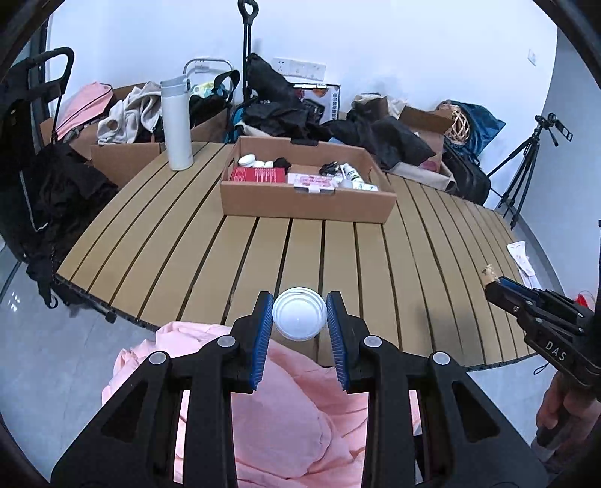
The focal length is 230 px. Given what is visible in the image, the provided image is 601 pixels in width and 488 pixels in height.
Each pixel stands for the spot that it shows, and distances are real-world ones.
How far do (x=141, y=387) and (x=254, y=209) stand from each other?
36.3 cm

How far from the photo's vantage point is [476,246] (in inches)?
17.90

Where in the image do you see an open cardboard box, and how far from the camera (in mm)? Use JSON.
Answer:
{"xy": [308, 204], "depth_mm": 397}

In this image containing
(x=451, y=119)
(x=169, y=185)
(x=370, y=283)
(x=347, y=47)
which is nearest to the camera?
(x=370, y=283)

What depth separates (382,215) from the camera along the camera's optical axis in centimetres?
42.6

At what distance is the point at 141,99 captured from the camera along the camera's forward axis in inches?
20.61

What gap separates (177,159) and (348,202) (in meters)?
0.400

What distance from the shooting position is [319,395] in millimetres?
193

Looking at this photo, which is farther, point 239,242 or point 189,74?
point 189,74

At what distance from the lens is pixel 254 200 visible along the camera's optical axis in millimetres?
382

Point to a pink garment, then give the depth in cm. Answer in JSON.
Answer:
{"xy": [285, 405], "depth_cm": 14.5}

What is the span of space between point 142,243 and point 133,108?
0.571 meters

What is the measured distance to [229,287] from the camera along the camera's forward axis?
30.3 cm

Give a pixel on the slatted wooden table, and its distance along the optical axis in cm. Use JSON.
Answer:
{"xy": [187, 244], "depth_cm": 34.3}

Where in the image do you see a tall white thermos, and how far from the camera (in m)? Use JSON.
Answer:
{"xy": [176, 124], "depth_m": 0.410}

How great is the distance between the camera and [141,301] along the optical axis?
26.1 cm

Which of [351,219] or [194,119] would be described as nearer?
[351,219]

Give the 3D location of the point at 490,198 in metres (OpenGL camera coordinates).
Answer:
(1.144, 0.245, -1.012)

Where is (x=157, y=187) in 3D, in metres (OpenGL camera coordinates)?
(-0.314, 0.116, -0.438)

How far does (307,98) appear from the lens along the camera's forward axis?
2.931 ft

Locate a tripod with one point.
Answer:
[526, 165]

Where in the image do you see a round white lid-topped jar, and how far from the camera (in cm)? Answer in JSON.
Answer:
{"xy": [299, 318], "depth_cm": 11.4}

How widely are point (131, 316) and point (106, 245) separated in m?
0.165
